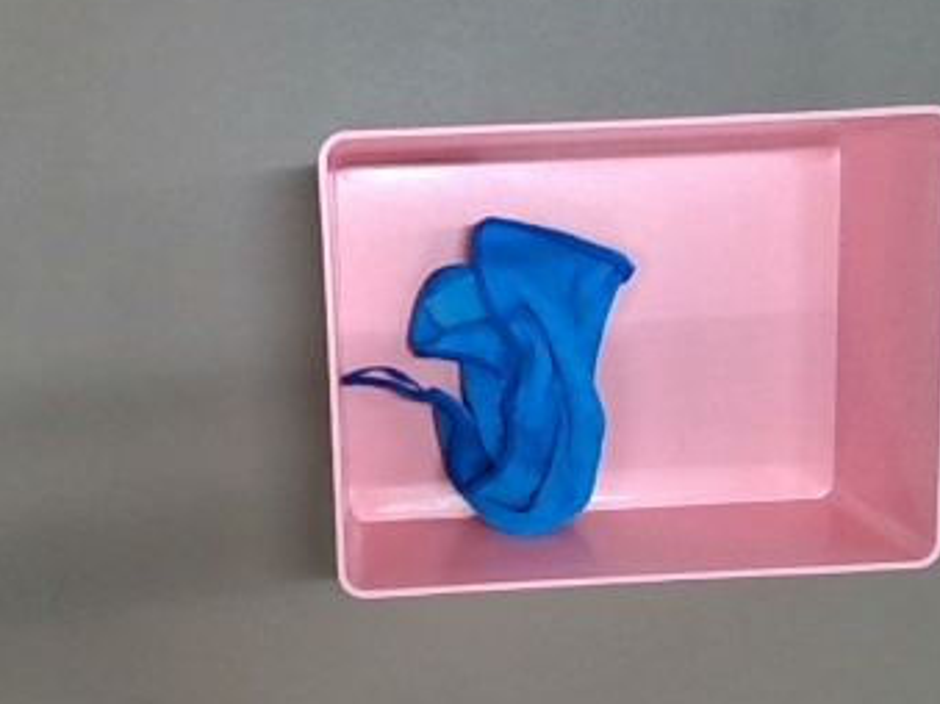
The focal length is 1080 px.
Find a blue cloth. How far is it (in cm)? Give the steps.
Location: (519, 314)
Edges: (445, 456), (629, 261)
Size in the image = √((629 - 445)² + (456 - 261)²) = 268 px
Actual size ≈ 15.8 cm
Depth = focal length × actual size / size in the image = 1080 × 15.8 / 268 = 63.7 cm
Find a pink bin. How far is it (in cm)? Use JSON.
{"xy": [772, 372], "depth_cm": 65.2}
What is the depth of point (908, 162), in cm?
57.6
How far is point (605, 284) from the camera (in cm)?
62.7
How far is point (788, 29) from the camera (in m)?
0.620
